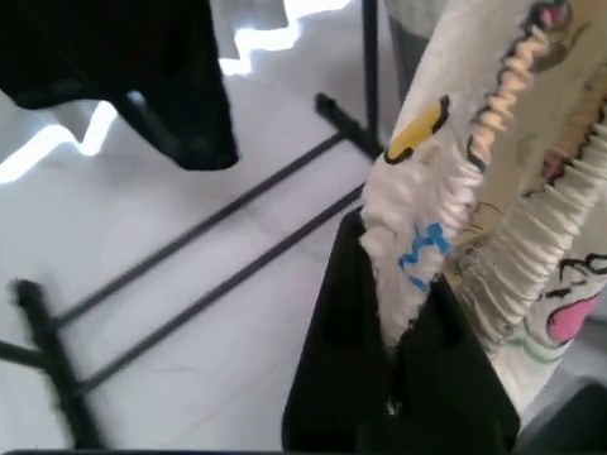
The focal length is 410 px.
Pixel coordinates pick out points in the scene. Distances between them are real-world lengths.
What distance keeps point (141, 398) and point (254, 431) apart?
19.6 centimetres

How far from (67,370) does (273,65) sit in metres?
0.795

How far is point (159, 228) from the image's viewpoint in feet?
2.775

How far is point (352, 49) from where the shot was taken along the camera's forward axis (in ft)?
3.416

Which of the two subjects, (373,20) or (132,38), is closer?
(132,38)

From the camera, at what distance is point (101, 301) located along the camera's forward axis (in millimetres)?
778

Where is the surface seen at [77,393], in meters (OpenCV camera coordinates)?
(-0.363, 0.269, 0.684)

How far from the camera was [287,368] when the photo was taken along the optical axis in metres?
0.681

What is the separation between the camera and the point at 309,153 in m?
0.898

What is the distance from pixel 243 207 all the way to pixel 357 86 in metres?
0.412

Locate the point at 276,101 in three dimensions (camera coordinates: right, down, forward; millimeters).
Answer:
(-64, -300, 985)

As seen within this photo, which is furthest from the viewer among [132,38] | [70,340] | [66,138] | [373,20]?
[66,138]

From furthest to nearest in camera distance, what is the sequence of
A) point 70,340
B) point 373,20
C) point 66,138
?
point 66,138
point 70,340
point 373,20

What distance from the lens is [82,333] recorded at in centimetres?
75.2

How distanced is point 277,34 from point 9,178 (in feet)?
2.318

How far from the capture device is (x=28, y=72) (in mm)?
491

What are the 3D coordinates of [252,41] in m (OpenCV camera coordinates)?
(-0.131, -0.482, 1.069)

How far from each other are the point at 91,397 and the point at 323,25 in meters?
0.992

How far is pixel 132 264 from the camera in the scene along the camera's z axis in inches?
31.94

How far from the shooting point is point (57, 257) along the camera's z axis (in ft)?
2.730

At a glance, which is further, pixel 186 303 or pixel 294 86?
pixel 294 86

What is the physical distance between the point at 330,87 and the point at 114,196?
0.546 m

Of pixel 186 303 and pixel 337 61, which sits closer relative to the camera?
pixel 186 303
